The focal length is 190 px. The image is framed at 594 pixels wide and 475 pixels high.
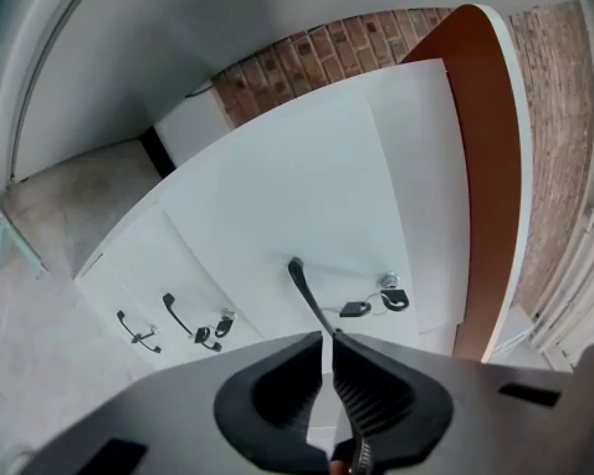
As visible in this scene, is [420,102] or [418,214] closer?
[420,102]

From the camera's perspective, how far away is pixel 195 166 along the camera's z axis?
0.136m

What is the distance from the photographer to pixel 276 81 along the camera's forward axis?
524 mm

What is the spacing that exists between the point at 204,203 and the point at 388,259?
0.510ft

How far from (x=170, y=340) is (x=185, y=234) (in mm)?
259

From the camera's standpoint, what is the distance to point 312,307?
0.490 ft

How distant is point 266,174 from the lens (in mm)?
126

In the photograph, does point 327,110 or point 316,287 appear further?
point 316,287

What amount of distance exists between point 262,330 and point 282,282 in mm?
82

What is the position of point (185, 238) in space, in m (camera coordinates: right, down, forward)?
(-0.099, 0.000, 0.160)

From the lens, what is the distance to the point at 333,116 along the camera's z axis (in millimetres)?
105

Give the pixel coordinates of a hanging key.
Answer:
(378, 297)

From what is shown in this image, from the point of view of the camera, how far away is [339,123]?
0.107 metres

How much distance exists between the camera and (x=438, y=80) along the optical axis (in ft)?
0.310

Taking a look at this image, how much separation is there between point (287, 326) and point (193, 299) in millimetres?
120

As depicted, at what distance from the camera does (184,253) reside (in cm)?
18.2

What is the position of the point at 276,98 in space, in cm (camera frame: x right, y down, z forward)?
(-8.3, -46.3, 55.4)

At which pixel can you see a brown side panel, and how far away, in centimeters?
(487, 173), 9.6 centimeters

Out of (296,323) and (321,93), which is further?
(296,323)
